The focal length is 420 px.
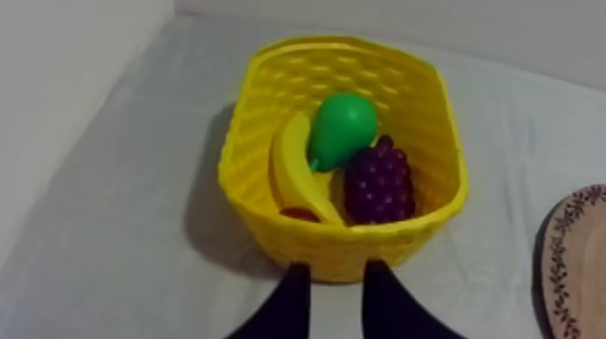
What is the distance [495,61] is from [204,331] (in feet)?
1.79

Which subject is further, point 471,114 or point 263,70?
point 471,114

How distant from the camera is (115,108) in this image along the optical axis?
507mm

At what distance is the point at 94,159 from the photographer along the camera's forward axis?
1.469 feet

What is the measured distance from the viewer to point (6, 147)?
13.33 inches

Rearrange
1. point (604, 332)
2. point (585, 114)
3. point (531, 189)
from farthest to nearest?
point (585, 114) > point (531, 189) > point (604, 332)

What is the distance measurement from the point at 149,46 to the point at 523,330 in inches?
23.71

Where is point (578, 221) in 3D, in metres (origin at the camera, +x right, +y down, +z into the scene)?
(0.286, 0.055, 0.371)

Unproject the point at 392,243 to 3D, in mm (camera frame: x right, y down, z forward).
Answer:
(60, 50, 277)

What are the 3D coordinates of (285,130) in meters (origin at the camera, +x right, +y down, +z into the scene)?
(-0.017, -0.038, 0.412)

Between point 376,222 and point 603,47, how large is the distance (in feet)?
1.63

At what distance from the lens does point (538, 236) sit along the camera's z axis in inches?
14.84

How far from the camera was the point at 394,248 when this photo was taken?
0.29m

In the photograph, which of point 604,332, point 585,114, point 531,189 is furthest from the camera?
point 585,114

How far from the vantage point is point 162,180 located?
1.396ft

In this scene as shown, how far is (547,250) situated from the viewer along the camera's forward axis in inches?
13.79

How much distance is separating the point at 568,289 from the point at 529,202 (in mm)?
112

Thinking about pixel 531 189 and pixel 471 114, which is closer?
pixel 531 189

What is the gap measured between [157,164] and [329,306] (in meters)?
0.24

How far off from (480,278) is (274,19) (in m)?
0.49

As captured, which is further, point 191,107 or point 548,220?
point 191,107

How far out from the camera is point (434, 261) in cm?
36.8

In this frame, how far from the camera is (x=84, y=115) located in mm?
470
